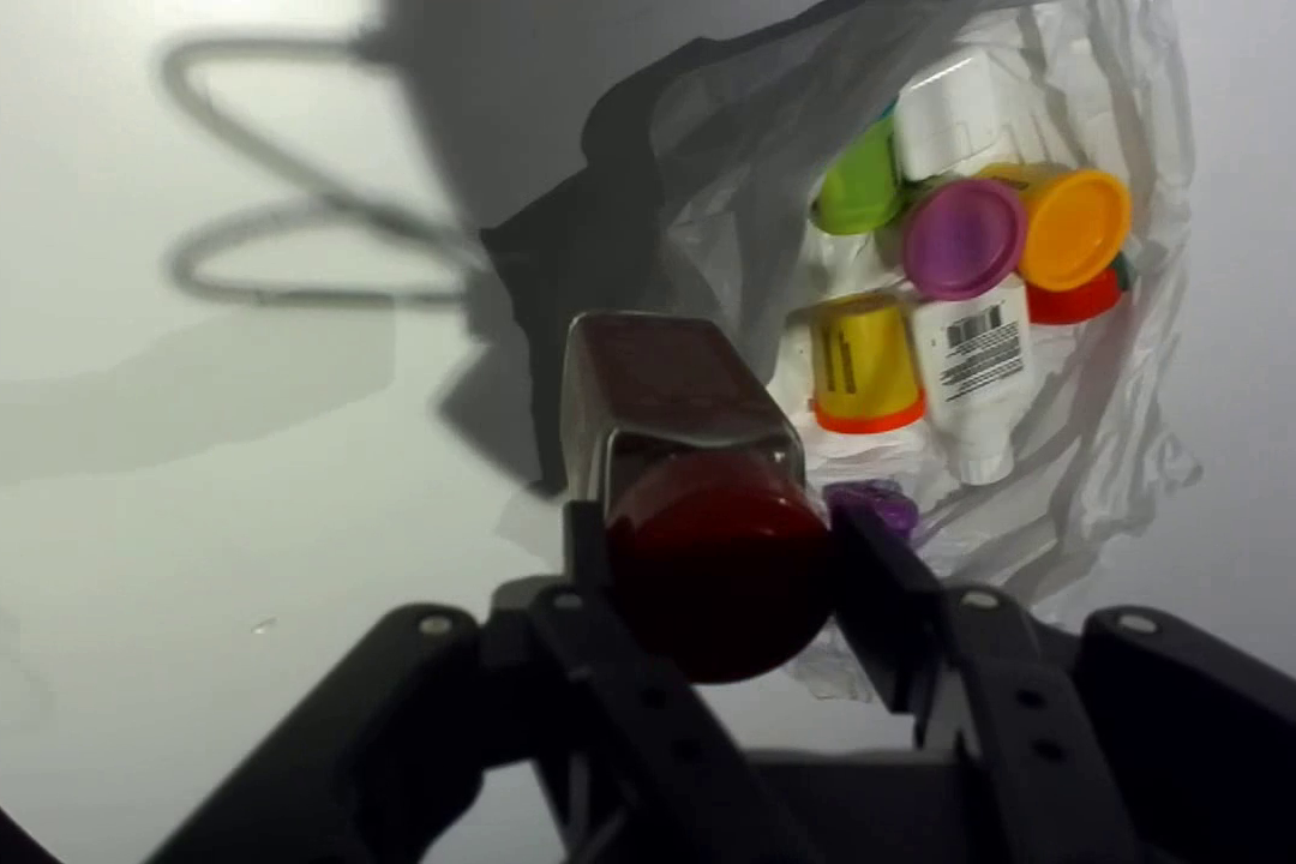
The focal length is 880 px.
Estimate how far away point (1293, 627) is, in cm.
61.0
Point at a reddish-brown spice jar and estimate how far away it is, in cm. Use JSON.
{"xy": [677, 366], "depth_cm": 20.8}
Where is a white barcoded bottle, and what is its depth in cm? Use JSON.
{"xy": [978, 366], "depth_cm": 41.5}
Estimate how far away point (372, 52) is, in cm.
34.0
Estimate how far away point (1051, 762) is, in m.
0.09
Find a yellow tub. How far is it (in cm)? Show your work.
Location: (867, 359)
Edges: (844, 297), (873, 433)
Span in the image = √((873 − 844)² + (433 − 297)²) = 139 px
Physical span ≈ 6.4 cm
Depth = focal length × physical span / span in the image = 880 × 6.4 / 139 = 40.5 cm
